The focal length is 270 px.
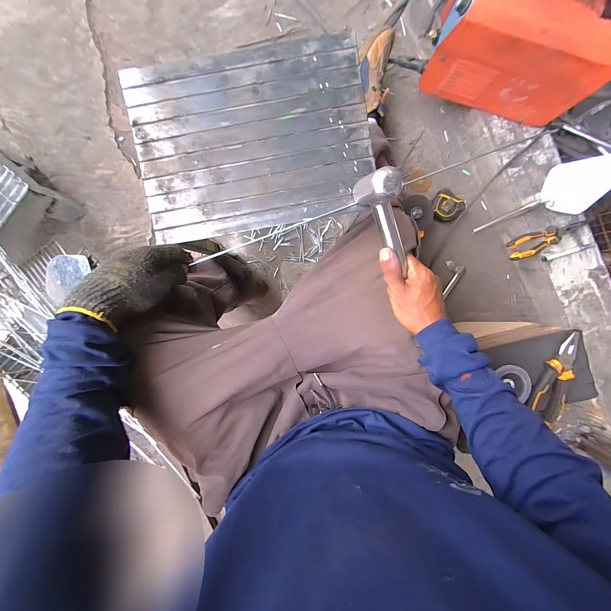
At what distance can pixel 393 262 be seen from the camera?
358 mm

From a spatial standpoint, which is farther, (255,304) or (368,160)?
(255,304)

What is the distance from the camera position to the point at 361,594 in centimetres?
16.9

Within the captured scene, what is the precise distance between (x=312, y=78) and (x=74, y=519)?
0.591 m

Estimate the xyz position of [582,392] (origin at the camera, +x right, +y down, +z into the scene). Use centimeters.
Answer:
(52.1, 16.3, 49.9)

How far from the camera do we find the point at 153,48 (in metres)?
0.753

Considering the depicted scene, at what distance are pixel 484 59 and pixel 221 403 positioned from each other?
80.6 centimetres

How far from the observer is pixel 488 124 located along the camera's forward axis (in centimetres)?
66.3

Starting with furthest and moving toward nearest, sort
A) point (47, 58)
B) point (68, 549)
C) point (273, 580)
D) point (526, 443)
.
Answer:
1. point (47, 58)
2. point (526, 443)
3. point (68, 549)
4. point (273, 580)

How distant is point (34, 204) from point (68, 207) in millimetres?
94

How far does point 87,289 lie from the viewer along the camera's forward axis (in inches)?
11.15

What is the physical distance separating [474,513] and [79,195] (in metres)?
1.113

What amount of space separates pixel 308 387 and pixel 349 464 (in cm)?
12.3

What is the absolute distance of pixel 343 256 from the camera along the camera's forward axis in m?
0.465

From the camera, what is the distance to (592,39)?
465 mm

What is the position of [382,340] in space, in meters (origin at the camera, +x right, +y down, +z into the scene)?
(0.119, 0.055, 0.413)

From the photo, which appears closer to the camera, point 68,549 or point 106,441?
point 68,549

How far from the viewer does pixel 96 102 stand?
762 mm

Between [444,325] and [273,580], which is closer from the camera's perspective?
[273,580]

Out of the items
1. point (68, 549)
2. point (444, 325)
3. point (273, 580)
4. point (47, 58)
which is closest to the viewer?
point (273, 580)

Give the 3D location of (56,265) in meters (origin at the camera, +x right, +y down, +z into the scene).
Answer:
(-0.579, -0.094, 0.616)

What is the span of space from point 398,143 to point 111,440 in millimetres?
917

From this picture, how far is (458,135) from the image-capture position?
0.744 metres
